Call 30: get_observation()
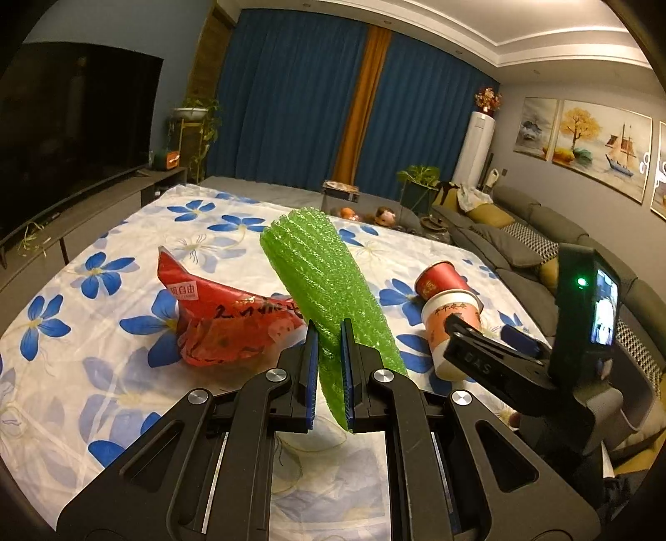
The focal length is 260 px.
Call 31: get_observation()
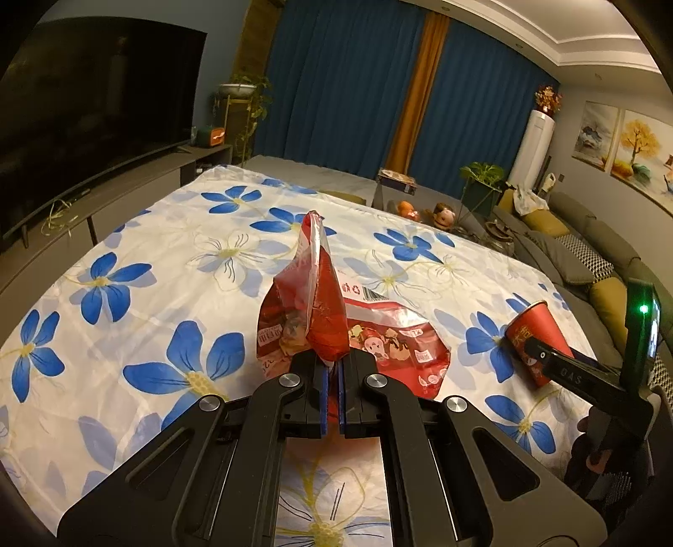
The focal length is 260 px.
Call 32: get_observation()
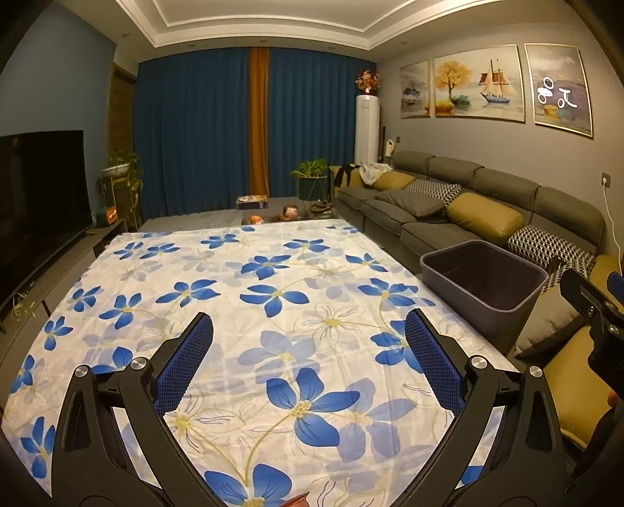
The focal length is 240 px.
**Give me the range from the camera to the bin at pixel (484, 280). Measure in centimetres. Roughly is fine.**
around 46 cm

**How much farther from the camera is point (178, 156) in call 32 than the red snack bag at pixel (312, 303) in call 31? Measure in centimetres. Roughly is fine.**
264 cm

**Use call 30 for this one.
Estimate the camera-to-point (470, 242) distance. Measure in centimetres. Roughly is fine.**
around 170 cm

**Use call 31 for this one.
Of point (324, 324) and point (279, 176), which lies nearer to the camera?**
point (324, 324)

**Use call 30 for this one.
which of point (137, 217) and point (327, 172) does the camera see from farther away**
point (327, 172)

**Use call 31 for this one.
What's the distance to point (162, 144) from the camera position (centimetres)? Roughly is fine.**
around 119 cm

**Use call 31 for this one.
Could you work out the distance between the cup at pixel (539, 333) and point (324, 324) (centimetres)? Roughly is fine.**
around 25 cm

